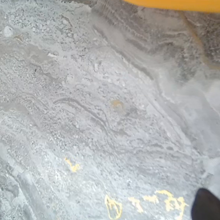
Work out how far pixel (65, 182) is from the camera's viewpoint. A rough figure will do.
Approximately 23 centimetres
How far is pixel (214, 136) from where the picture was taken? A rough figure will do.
Approximately 19 centimetres
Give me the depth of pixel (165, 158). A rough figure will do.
Approximately 20 centimetres
